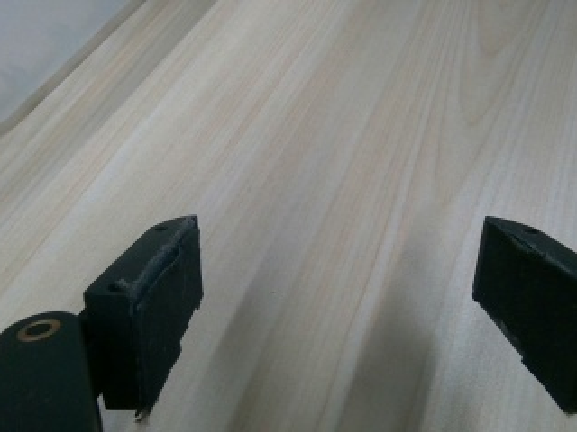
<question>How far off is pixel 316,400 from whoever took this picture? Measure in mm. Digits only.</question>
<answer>113</answer>
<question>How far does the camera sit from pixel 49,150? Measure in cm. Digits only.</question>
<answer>15.3</answer>
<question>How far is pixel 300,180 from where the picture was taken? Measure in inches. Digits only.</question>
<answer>5.7</answer>
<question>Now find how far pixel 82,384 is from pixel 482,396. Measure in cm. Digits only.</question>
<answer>10.7</answer>
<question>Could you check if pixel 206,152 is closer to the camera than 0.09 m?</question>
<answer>Nope.</answer>
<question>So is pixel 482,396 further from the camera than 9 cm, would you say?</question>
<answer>Yep.</answer>
